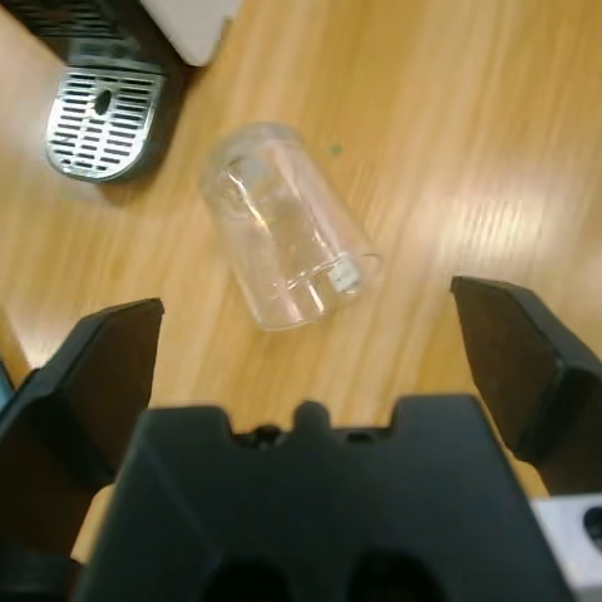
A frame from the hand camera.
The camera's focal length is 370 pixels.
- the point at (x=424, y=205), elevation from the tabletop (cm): 0.0
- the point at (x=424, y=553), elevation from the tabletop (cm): 17.2
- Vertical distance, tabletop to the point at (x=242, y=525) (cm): 17.4
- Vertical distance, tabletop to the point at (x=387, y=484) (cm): 16.7
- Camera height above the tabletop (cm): 21.7
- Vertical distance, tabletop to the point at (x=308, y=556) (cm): 17.5
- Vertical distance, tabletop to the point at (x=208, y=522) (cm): 17.4
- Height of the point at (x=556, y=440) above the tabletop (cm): 12.6
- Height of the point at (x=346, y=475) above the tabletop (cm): 16.7
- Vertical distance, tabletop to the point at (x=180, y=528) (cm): 17.6
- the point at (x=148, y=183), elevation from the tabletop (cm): 0.0
